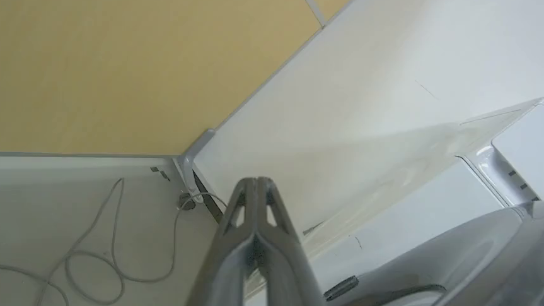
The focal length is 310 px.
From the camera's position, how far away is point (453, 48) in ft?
3.12

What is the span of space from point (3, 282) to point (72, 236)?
0.18 m

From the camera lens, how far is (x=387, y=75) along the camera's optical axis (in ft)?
3.33

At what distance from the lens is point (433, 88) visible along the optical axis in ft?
3.18

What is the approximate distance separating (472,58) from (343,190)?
21.65 inches

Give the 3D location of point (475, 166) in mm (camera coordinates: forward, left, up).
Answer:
(459, -298, -20)

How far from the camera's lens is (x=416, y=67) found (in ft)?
3.24

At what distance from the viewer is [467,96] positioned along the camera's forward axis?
0.94m

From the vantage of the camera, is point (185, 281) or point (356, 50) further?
point (356, 50)

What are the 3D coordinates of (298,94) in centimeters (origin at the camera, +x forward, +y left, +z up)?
(112.7, -9.1, 20.9)

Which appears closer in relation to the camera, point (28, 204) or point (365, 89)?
point (28, 204)

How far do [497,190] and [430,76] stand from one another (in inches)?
24.34

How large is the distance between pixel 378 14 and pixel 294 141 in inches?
19.50

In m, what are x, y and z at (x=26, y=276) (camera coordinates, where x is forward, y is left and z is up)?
(0.586, 0.502, -0.250)

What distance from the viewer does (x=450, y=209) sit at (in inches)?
17.70

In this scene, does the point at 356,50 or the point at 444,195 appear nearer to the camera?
the point at 444,195

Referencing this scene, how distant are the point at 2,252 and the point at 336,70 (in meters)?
1.03

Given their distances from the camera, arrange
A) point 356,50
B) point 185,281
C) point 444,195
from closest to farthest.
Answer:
point 444,195 → point 185,281 → point 356,50

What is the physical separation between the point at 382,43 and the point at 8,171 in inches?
43.70

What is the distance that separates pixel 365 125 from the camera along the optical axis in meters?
1.04

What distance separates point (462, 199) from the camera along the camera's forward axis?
445 mm

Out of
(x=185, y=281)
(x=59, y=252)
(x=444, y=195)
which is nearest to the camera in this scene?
(x=444, y=195)

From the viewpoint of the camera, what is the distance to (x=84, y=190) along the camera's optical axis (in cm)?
84.3
